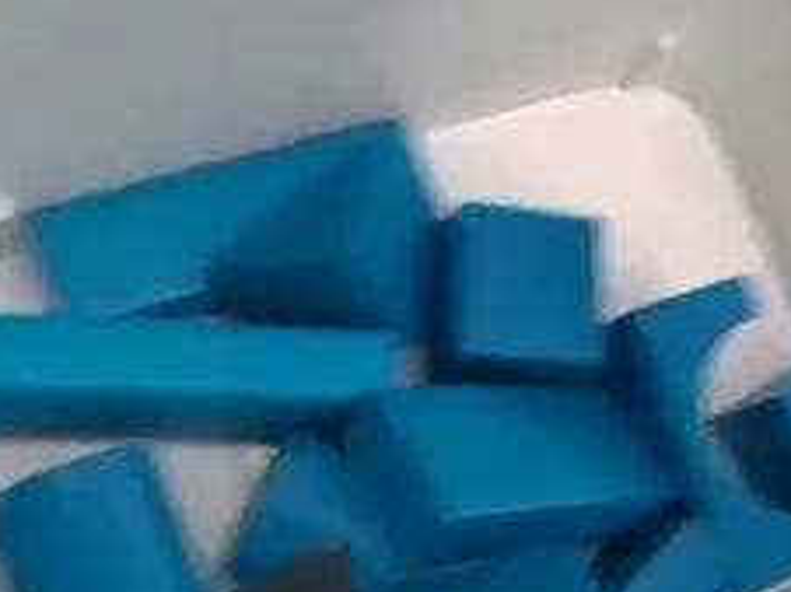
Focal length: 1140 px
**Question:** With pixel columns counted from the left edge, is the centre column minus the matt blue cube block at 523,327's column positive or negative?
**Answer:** negative

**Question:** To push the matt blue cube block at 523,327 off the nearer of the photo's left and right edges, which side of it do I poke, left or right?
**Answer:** left

